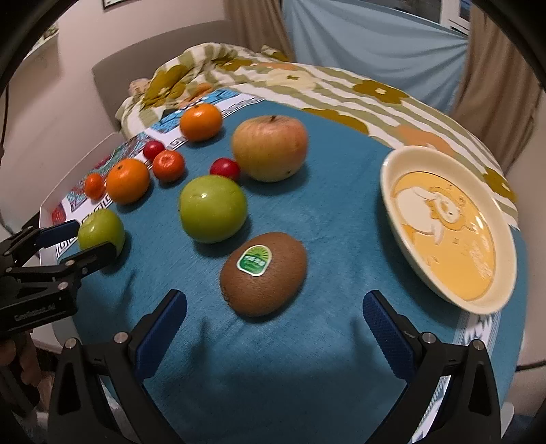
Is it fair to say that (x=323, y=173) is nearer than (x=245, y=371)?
No

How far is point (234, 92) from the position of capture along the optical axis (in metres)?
0.361

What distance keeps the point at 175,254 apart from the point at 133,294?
57mm

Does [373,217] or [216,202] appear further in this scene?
[373,217]

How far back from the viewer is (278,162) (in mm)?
171

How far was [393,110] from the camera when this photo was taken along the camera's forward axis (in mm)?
671

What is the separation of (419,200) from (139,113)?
3.658 ft

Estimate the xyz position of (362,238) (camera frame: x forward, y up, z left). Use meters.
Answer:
(0.171, -0.004, -0.078)

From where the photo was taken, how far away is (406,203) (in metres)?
0.182

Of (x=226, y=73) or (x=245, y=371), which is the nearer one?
(x=245, y=371)

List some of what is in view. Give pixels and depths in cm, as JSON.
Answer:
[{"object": "red-yellow apple", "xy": [269, 146], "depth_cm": 16.1}, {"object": "brown kiwi", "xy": [262, 273], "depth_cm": 12.1}]

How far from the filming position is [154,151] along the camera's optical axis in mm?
231

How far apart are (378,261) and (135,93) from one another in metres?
1.315

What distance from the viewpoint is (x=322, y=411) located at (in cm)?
10.2

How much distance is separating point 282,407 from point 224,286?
9.5cm

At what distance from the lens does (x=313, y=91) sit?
0.764 meters

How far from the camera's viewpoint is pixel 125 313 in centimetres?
14.1

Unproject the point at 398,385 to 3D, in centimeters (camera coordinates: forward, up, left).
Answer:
(10.4, -11.3, -9.4)
